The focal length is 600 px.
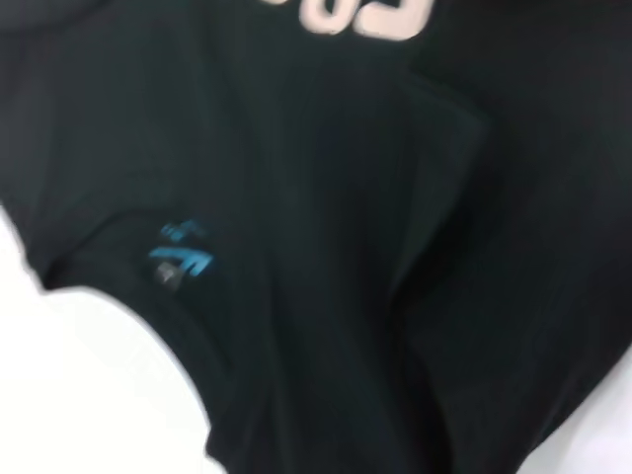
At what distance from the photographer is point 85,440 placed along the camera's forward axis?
1.074 feet

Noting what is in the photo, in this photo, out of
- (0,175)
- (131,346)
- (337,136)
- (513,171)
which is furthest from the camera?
(0,175)

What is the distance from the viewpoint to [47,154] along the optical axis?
38.9cm

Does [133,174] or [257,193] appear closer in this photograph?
[257,193]

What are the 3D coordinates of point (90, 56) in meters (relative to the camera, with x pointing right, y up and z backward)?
(-0.148, 0.116, -0.386)

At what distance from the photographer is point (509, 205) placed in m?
0.239

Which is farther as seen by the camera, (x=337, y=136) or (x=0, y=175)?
(x=0, y=175)

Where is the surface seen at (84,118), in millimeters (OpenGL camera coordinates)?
(-149, 75, -378)

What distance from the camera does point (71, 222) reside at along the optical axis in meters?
0.363

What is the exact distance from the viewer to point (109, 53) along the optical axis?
0.377 metres

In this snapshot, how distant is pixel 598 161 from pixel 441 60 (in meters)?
0.078

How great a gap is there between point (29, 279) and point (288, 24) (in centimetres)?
23.0

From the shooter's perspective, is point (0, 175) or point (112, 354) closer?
point (112, 354)

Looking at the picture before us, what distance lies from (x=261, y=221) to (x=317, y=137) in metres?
0.049

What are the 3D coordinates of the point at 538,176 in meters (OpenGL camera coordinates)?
(0.084, 0.024, -0.234)

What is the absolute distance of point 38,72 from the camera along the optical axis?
0.412 m

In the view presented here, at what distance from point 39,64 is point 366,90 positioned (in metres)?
0.259

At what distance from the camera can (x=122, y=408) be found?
1.046 feet

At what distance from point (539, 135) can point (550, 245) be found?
4.3 centimetres

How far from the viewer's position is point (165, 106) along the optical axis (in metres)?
0.343

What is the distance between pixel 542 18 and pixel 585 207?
7.8cm

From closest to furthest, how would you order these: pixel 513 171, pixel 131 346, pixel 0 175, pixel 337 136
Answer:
pixel 513 171 < pixel 337 136 < pixel 131 346 < pixel 0 175

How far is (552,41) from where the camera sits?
236mm
